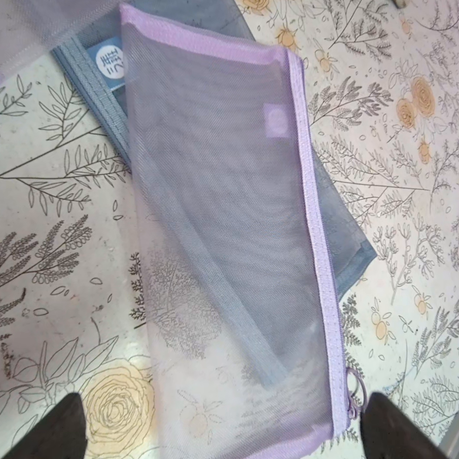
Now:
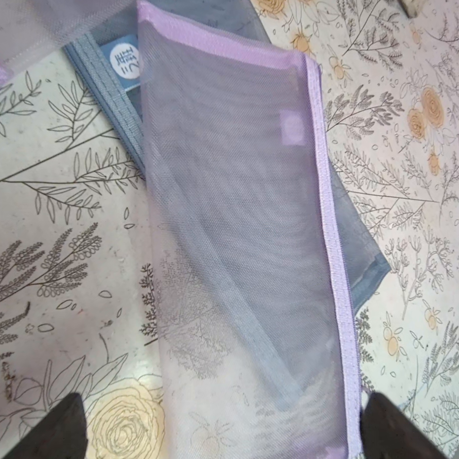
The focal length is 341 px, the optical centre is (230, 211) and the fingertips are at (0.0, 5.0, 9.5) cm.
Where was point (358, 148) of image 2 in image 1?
[345, 139]
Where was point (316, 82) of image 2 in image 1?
[299, 76]
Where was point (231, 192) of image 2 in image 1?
[215, 184]
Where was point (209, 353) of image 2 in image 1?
[197, 336]
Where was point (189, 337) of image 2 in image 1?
[177, 321]
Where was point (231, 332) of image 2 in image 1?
[218, 316]
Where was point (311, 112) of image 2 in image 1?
[293, 105]
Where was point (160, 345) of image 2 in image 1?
[148, 328]
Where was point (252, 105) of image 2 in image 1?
[235, 100]
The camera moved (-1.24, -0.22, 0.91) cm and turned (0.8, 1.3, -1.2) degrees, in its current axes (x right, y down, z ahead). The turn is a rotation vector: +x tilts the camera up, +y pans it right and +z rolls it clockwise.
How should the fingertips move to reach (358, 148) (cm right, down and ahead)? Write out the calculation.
Same point in image 1: (345, 139)
Lens distortion: small
Corrected for the turn = (345, 139) rotated by (-0.8, -1.3, 1.2) degrees = (338, 147)
Parallax in x = 338 - 358 = -20 px
Pixels from centre = 338 - 230 = 108 px
Depth = (focal length * move right - pixels from centre * move ahead) / parallax = (341 * (-1.24) - 108 * 0.91) / (-20) = (-422.84 - 98.28) / (-20) = -521.12 / (-20) = 26.1 cm
Right of the camera ~ 9.9 cm
Down from the camera ~ -4.6 cm
Offset = (right, down, depth) - fingertips = (9.9, -4.6, 26.1) - (0.0, 5.0, 9.5) = (9.9, -9.6, 16.6) cm
If I closed now, would that point be between the fingertips? no
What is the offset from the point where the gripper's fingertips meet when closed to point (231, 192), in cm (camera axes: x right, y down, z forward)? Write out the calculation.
Same point in image 1: (215, 184)
Lens distortion: small
Corrected for the turn = (215, 184) rotated by (-0.8, -1.3, 1.2) degrees = (208, 188)
Parallax in x = 208 - 231 = -23 px
Pixels from centre = 208 - 230 = -22 px
Depth = (focal length * move right - pixels from centre * move ahead) / parallax = (341 * (-1.24) - (-22) * 0.91) / (-23) = (-422.84 - (-20.02)) / (-23) = -402.82 / (-23) = 17.5 cm
Right of the camera = (x - centre x) * depth / focal length = (231 - 230) * 17.5 / 341 = 0.1 cm
Down from the camera = (y - centre y) * depth / focal length = (192 - 211) * 17.5 / 341 = -1.0 cm
Offset = (right, down, depth) - fingertips = (0.1, -1.0, 17.5) - (0.0, 5.0, 9.5) = (0.1, -6.0, 8.0) cm
If I closed now, would that point be between the fingertips? no
